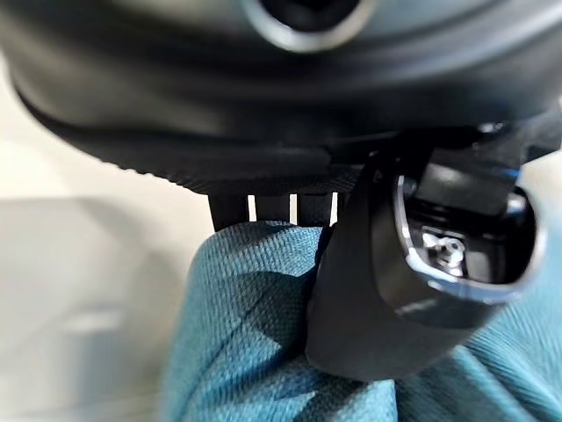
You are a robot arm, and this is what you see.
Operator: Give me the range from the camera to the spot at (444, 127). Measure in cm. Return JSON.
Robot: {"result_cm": 5.8}
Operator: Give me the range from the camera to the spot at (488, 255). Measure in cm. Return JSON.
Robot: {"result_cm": 6.1}
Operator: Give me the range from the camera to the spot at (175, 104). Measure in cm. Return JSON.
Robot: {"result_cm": 5.3}
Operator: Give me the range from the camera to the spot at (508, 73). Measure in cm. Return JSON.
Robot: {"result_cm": 4.7}
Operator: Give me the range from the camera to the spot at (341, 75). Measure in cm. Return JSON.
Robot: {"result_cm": 4.8}
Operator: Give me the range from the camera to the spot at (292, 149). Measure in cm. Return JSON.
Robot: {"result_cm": 6.3}
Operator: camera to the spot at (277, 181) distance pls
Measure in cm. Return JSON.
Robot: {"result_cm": 8.4}
